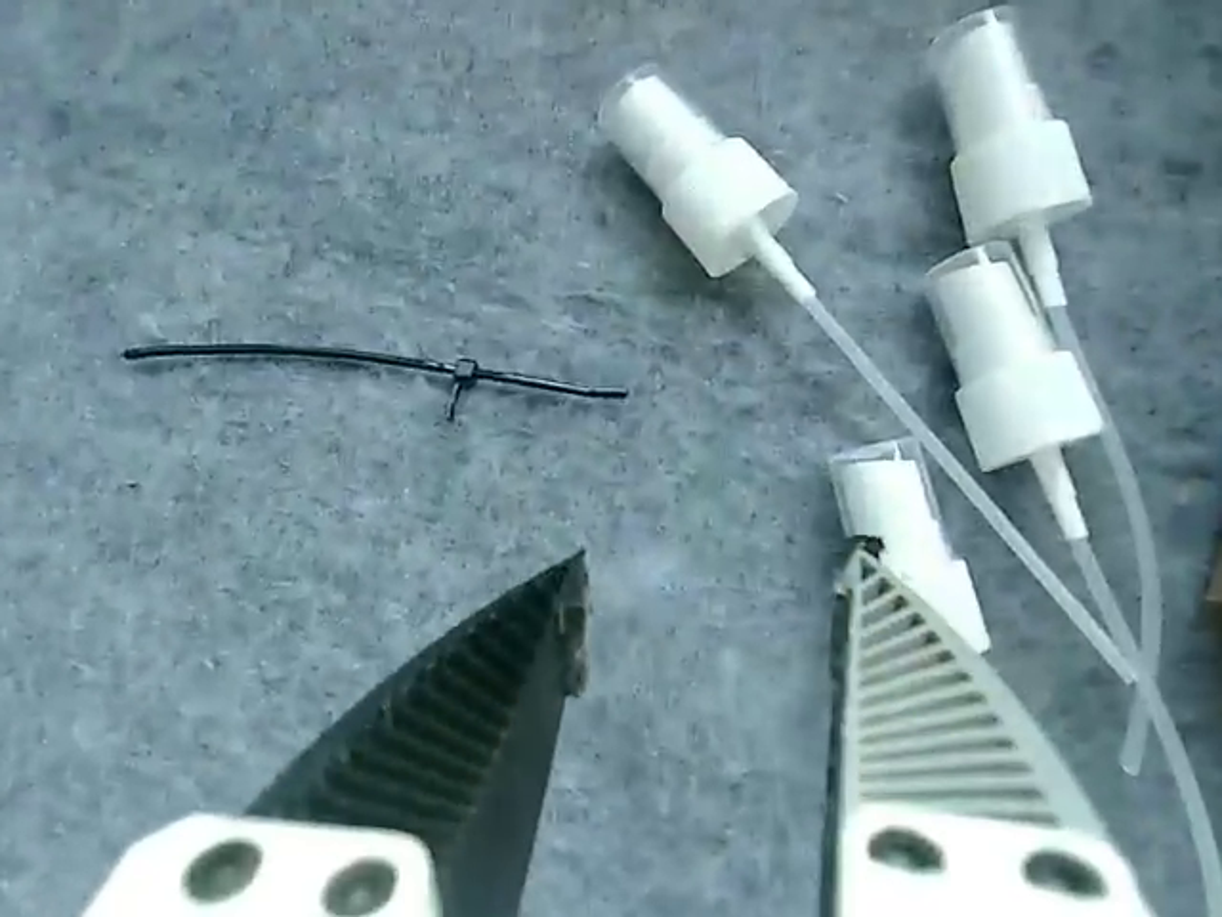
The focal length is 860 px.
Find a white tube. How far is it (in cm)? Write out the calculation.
Pixel: (774, 258)
Edges: (752, 233), (1134, 673)
Size in the image = √((1134 - 752)² + (673 - 233)²) = 583 px
Physical size ≈ 10.8 cm
Depth = focal length · physical size / size in the image = 860 · 10.8 / 583 = 15.9 cm
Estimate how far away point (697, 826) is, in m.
0.170
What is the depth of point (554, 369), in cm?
18.3
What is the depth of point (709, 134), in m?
0.170
